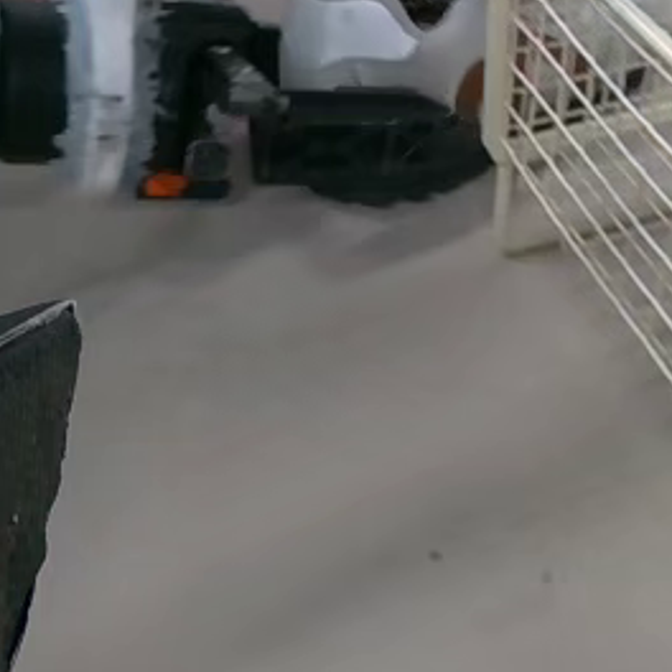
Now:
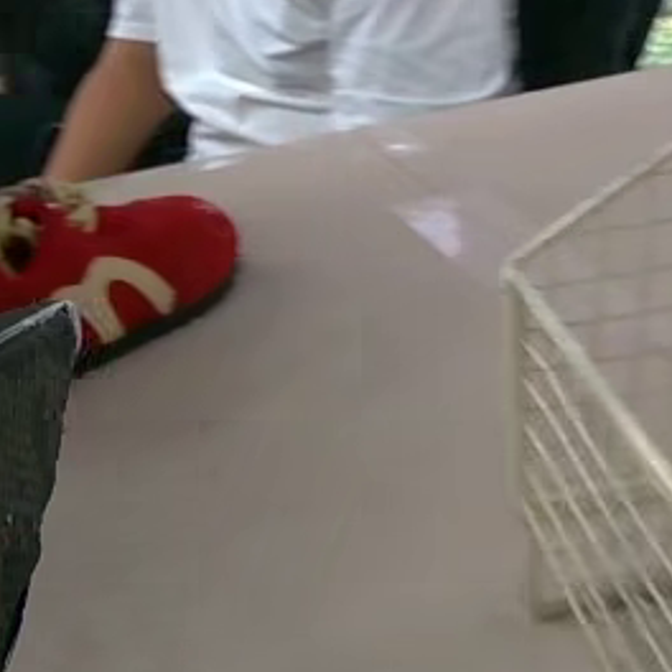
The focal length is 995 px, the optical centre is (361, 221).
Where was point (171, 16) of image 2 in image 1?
out of view
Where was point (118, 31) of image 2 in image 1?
out of view
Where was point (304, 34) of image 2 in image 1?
out of view
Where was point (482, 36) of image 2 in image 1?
out of view
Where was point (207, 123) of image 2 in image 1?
out of view
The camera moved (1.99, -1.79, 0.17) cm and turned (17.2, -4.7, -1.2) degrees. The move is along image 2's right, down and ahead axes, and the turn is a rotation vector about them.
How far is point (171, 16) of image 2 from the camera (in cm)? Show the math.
Same point in image 1: out of view, so can't triangulate
Depth ≈ 99.1 cm
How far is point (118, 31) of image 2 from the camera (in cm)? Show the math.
Same point in image 1: out of view, so can't triangulate
Depth ≈ 106.4 cm
